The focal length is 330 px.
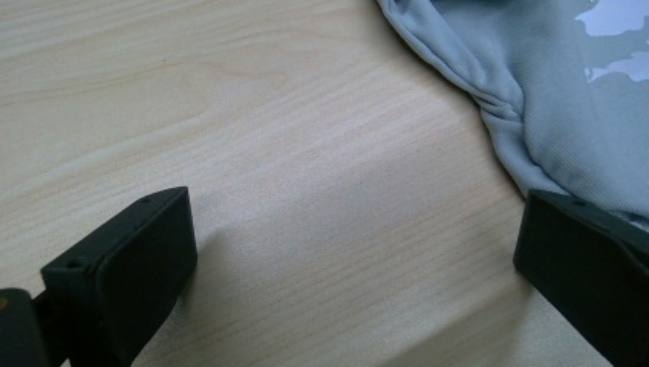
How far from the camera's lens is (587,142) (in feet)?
0.311

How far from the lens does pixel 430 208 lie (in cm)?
10.3

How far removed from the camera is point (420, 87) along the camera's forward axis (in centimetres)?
12.4

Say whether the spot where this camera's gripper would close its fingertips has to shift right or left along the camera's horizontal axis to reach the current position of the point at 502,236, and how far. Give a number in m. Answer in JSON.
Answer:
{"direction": "right", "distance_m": 0.044}

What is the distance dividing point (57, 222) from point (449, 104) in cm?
13.5

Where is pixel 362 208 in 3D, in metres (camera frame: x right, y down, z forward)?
(0.012, 0.008, 0.103)

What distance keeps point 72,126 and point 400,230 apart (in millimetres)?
119

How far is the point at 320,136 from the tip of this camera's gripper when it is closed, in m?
0.026

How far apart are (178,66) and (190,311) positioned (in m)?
0.092

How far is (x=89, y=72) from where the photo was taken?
12.8 centimetres

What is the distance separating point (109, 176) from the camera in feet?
0.354

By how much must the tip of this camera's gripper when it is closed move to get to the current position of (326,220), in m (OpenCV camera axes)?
(-0.009, 0.004, -0.012)

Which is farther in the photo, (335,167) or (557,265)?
(335,167)

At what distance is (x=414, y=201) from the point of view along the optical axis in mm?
104

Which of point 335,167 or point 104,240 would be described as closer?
point 104,240

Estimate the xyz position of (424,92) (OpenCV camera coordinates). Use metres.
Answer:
(0.037, -0.034, 0.123)

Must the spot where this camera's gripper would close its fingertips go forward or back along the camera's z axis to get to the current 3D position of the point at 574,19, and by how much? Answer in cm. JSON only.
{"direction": "forward", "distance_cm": 2.1}

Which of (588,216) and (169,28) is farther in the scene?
(169,28)

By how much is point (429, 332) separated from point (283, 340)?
38mm

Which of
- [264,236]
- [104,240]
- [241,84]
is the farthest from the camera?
[241,84]

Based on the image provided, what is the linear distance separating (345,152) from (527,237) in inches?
2.28

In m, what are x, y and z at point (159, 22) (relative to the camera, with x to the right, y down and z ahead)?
(-0.070, -0.069, 0.141)

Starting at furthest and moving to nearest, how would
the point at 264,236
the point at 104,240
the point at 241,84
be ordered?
1. the point at 241,84
2. the point at 264,236
3. the point at 104,240

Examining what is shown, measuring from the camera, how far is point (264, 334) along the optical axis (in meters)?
0.087

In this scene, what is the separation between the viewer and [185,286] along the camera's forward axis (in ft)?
0.304

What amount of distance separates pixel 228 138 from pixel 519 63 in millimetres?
104

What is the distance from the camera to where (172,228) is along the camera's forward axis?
2.98 inches
